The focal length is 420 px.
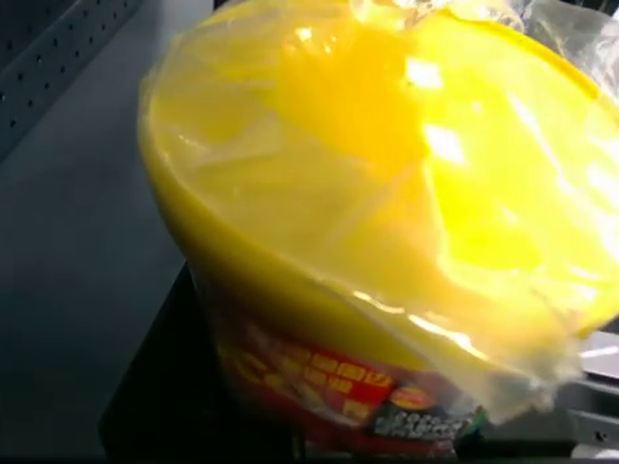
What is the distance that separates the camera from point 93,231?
0.274 metres

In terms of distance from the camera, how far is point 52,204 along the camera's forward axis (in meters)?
0.281

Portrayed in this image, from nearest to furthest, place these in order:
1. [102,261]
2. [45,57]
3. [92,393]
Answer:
[92,393]
[102,261]
[45,57]

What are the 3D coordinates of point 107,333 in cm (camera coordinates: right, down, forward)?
(-11.6, 5.8, 23.5)

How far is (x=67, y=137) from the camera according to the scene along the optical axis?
0.323m

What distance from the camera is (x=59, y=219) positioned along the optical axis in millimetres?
275

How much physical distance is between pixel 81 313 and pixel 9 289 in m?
0.047

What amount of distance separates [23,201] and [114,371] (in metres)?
0.145

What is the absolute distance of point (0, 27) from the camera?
0.276 meters

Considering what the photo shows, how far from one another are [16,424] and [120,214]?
13.9 cm

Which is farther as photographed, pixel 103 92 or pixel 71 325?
pixel 103 92

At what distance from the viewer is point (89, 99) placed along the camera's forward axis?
1.164ft

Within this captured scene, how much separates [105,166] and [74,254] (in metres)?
0.081

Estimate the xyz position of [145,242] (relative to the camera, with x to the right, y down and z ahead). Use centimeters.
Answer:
(-11.0, 0.8, 27.5)

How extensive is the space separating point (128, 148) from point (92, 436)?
0.210m

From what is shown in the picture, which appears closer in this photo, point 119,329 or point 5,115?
point 119,329

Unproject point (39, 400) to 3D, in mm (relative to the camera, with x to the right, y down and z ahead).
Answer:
(-141, 88, 208)

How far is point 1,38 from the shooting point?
10.97 inches

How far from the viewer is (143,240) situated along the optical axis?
276 mm

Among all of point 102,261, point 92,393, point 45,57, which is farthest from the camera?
point 45,57

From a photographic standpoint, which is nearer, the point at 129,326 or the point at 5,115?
the point at 129,326

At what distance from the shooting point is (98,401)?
0.699ft

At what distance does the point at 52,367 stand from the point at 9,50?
22.7 centimetres
